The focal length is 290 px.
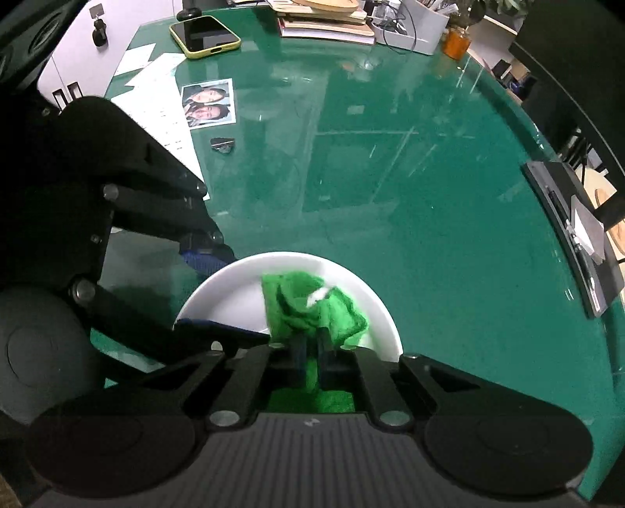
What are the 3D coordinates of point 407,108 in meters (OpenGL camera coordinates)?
(0.113, 0.183, -0.292)

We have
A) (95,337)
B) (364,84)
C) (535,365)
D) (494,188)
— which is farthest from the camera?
(364,84)

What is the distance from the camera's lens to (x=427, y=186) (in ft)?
0.810

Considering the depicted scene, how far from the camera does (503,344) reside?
199 millimetres

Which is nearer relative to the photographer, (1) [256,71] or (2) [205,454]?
(2) [205,454]

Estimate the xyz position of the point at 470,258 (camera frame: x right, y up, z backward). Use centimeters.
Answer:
(13.8, 0.6, -22.4)

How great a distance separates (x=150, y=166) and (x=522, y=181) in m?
0.386

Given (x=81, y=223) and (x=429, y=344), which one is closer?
(x=81, y=223)

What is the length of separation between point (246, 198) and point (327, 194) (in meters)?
0.063

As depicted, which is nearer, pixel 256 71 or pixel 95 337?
pixel 95 337

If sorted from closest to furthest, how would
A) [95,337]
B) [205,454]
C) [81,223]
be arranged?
1. [205,454]
2. [81,223]
3. [95,337]

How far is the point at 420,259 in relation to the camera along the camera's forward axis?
0.216 meters

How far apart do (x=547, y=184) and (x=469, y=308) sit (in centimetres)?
24.0

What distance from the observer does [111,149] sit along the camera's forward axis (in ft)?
0.301

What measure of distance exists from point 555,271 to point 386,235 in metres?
0.218

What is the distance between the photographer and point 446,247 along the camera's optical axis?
224 millimetres

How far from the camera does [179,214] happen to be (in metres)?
0.120

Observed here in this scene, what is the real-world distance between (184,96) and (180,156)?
9.6cm

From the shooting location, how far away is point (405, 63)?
344 mm

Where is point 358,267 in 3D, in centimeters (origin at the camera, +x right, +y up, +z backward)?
(3.4, -0.2, -20.6)

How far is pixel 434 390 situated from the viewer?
0.064 metres

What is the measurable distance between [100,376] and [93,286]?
0.029 m

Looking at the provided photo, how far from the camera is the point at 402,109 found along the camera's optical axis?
28.9 cm
